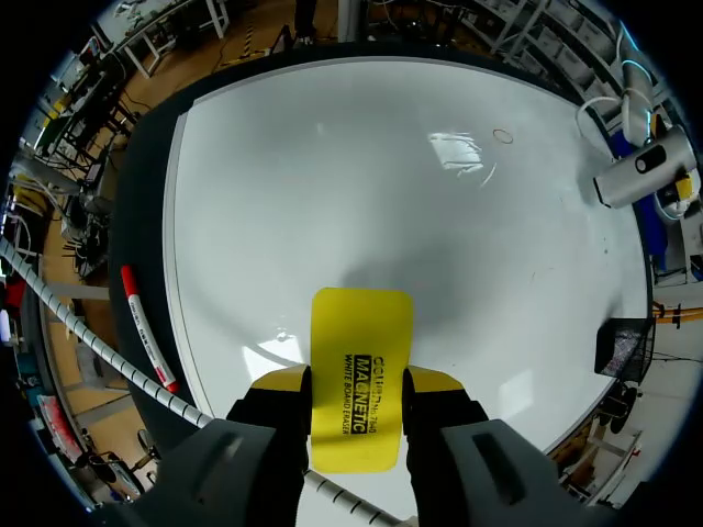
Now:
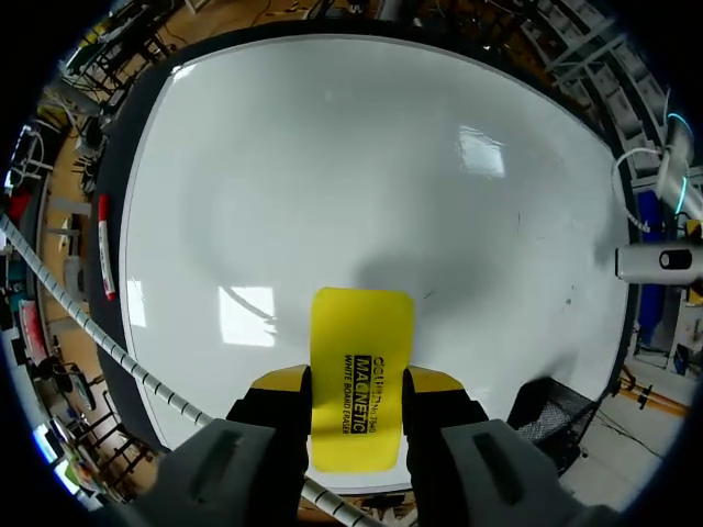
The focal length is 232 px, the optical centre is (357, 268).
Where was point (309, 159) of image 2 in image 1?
[410, 180]
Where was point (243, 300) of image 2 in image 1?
hidden
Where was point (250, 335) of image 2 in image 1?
hidden
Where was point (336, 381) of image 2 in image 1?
moved
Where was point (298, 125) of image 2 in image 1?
[382, 148]
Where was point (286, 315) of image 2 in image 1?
[437, 337]
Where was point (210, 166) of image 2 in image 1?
[294, 201]
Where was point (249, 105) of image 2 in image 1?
[315, 132]
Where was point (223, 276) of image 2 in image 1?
hidden
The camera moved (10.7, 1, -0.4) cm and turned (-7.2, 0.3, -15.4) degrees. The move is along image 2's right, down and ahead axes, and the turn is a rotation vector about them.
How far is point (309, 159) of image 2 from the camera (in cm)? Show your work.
Same point in image 1: (410, 180)
Lens distortion: too large to triangulate
Estimated depth ≈ 18.0 cm
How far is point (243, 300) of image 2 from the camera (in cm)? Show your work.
Same point in image 1: hidden, so can't triangulate
Estimated depth ≈ 17.9 cm
